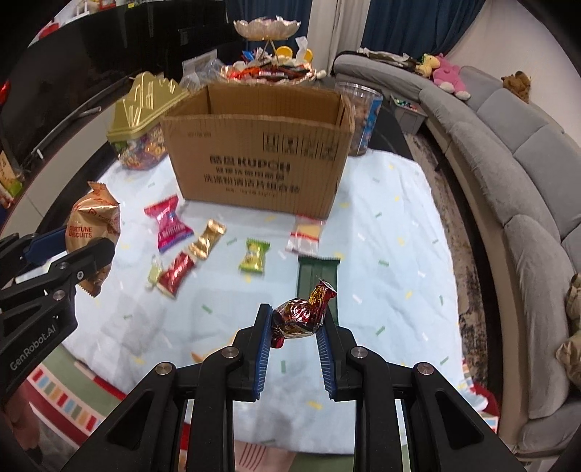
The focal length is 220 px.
### Depth difference? the surface at 462,288 vs. the surface at 314,279.
470 millimetres.

### From the camera, how far is the surface at 287,234?
309 millimetres.

### Depth comparison between the surface at 360,321 and the surface at 101,225: which is farther?
The surface at 360,321.

### Compute the depth of the surface at 128,255 in camera coordinates.
268 millimetres.

### I want to know how far the surface at 135,267 is from the camera.
259 millimetres.

### How far is the surface at 101,225 from the surface at 287,234?
234 millimetres.

